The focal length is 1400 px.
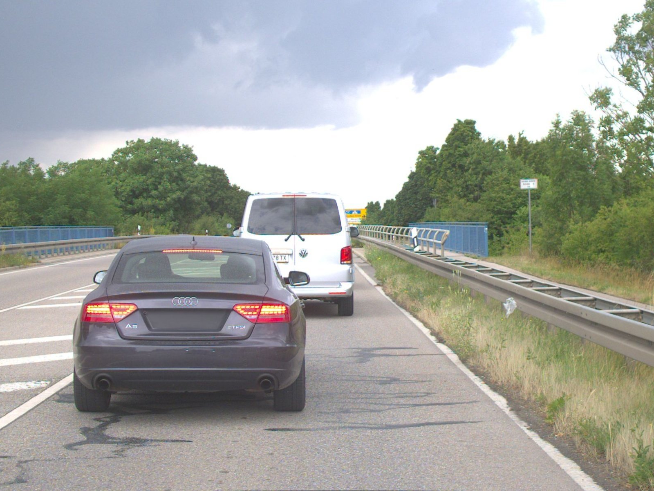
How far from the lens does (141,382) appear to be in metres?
10.2

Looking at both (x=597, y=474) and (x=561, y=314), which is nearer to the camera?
(x=597, y=474)

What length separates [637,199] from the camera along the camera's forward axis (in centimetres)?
3855

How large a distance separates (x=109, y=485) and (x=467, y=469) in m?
2.21

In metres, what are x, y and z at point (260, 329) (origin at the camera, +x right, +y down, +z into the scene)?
(-0.48, 0.61, 10.26)

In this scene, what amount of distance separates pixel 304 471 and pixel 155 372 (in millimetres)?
1989

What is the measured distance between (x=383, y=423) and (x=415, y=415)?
1.56ft

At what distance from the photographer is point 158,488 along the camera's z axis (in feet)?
26.3

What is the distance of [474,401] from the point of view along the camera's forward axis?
11949mm

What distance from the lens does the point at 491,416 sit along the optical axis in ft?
36.6

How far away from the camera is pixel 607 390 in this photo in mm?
10862

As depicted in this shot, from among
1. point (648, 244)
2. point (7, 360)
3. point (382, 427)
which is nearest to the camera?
point (382, 427)

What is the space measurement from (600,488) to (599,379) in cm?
344

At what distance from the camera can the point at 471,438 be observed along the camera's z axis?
32.6 feet

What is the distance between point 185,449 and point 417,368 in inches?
220

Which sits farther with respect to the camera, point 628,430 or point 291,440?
point 291,440

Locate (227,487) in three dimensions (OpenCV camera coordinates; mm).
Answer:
(-574, 1386, 8104)

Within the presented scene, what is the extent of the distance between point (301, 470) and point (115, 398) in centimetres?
283

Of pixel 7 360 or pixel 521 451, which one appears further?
pixel 7 360

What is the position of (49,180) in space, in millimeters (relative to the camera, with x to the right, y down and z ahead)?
(-15076, -3493, 76099)

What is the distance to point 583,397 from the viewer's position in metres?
10.8

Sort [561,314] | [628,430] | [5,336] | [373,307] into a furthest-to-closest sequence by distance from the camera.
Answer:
[373,307], [5,336], [561,314], [628,430]

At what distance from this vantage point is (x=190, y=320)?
34.0 feet
